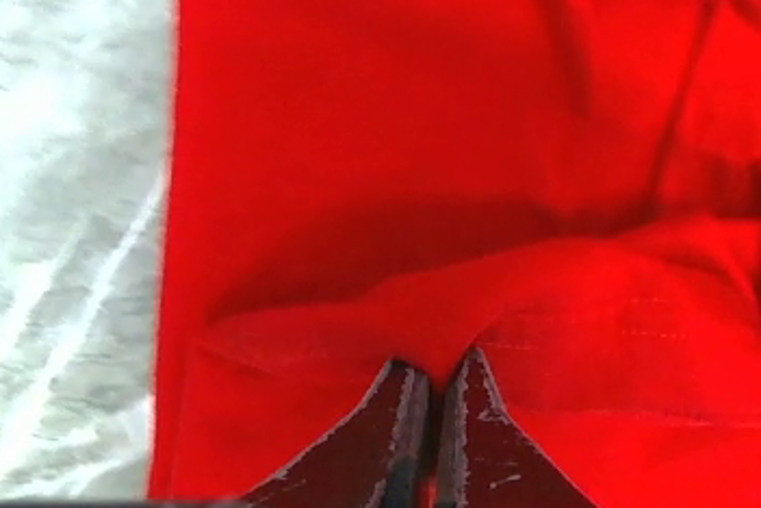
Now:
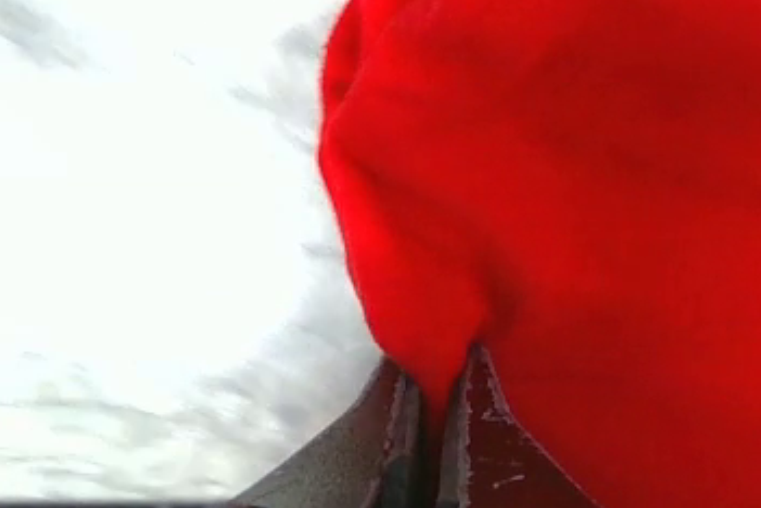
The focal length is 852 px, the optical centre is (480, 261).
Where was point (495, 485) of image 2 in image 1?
on the gripper
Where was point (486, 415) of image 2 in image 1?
on the gripper
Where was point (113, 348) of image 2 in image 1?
out of view
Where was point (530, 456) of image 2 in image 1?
on the gripper
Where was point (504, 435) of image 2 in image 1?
on the gripper
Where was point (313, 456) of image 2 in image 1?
on the gripper
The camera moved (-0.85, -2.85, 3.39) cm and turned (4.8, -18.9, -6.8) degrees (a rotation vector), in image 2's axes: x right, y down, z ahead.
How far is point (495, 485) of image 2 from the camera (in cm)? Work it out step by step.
Same point in image 1: it moves with the camera, so can't triangulate
Estimated depth ≈ 8.5 cm
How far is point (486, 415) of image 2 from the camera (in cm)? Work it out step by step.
Same point in image 1: it moves with the camera, so can't triangulate
Estimated depth ≈ 10.7 cm
